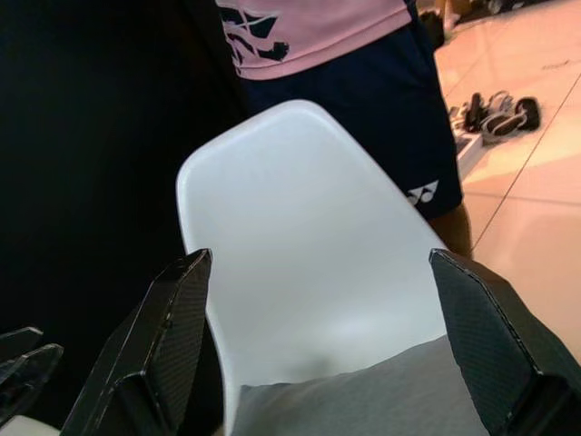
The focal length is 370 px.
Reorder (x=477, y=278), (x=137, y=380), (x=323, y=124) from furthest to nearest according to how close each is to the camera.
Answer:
(x=323, y=124) → (x=477, y=278) → (x=137, y=380)

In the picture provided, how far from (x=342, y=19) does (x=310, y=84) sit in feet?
0.327

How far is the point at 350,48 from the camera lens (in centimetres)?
52.7

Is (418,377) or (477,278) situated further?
(418,377)

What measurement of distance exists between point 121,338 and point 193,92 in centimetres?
89.2

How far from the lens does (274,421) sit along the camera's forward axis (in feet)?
1.478

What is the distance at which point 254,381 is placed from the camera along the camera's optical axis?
57.4 centimetres

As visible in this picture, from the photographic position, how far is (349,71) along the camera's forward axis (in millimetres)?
542

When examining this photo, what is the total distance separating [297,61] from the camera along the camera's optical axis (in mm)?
551

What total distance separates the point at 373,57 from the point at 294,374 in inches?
19.19

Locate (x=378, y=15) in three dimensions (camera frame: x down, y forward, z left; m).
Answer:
(-0.274, 0.511, -0.122)

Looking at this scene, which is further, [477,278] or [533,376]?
[477,278]

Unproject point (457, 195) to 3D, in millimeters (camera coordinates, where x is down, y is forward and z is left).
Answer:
(-31, 653, -296)

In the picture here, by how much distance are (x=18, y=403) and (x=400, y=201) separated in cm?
46.0

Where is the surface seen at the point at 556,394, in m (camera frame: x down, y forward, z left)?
(0.033, 0.066, -0.048)

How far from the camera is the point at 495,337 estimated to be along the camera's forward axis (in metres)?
0.078

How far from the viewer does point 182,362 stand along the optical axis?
0.082 m

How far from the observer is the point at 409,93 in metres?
0.546

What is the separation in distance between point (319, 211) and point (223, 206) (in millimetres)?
146

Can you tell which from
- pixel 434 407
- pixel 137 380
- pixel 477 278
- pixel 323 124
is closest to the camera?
pixel 137 380

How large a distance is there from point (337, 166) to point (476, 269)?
1.471ft

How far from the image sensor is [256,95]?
0.639 meters

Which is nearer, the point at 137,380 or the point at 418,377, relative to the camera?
the point at 137,380
